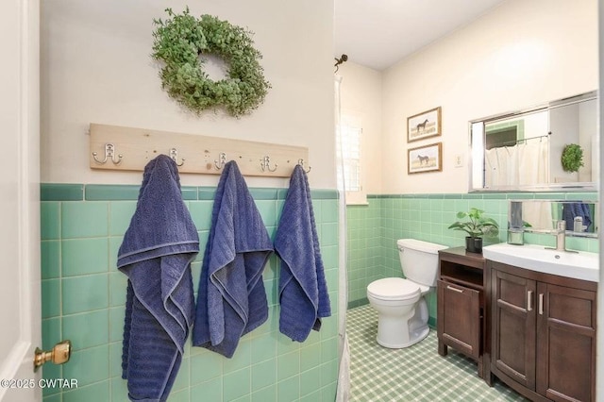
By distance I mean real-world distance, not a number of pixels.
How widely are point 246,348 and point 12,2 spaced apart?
113cm

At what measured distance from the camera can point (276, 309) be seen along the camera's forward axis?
1.07 metres

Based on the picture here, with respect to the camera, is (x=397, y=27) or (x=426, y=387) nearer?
(x=426, y=387)

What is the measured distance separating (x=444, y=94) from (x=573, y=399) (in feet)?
7.19

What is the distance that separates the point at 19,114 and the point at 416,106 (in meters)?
2.74

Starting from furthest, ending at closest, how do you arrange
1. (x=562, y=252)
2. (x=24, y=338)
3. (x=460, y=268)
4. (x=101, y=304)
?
(x=460, y=268)
(x=562, y=252)
(x=101, y=304)
(x=24, y=338)

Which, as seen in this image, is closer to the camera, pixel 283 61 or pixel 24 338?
pixel 24 338

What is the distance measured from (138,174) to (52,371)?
1.98ft

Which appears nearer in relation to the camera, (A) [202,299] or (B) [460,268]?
(A) [202,299]

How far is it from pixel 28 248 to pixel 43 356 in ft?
0.79

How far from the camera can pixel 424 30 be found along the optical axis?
7.13 ft

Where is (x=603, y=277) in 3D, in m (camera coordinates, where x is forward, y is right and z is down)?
(0.40, 0.48, 0.12)

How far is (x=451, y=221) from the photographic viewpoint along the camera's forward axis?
2207mm

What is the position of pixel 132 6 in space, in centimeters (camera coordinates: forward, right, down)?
(80, -54, -62)

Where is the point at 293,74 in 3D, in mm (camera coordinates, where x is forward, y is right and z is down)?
(1095, -35, -553)

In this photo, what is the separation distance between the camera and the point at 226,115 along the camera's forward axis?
0.95m

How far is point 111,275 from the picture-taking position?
776 mm

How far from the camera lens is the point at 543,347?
52.5 inches

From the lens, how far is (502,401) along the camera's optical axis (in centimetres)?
151

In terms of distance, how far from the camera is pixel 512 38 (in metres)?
1.81

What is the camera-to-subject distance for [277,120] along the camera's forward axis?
1.06 meters

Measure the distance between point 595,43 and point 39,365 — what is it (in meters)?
2.86

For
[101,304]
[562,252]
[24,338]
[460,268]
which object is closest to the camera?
[24,338]
